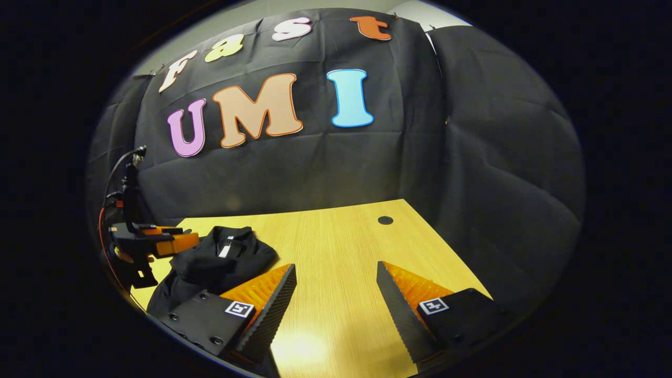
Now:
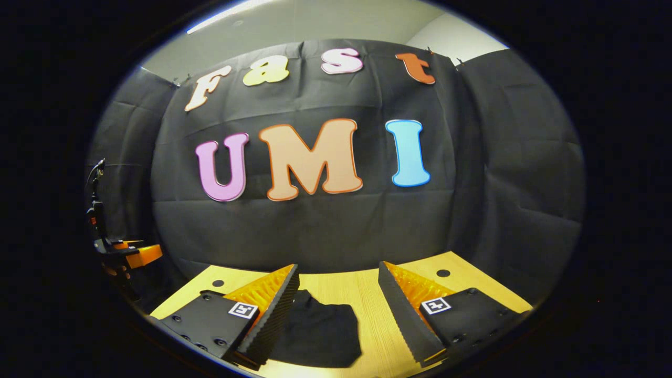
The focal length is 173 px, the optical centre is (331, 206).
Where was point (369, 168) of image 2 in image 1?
[310, 113]
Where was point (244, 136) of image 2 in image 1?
[202, 101]
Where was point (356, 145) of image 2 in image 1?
[296, 94]
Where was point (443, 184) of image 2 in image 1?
[389, 126]
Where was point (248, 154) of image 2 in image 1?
[205, 114]
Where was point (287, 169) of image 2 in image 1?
[235, 120]
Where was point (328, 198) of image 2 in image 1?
[272, 140]
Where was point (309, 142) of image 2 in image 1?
[253, 96]
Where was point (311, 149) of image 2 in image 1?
[254, 101]
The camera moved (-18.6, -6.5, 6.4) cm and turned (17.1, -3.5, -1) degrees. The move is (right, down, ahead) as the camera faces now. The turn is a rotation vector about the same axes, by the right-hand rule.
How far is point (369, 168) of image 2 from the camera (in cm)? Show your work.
Match in image 1: (310, 113)
Lens distortion: too large to triangulate
Depth ≈ 61.2 cm
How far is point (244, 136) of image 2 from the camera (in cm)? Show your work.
Match in image 1: (202, 101)
Lens distortion: too large to triangulate
Depth ≈ 56.7 cm
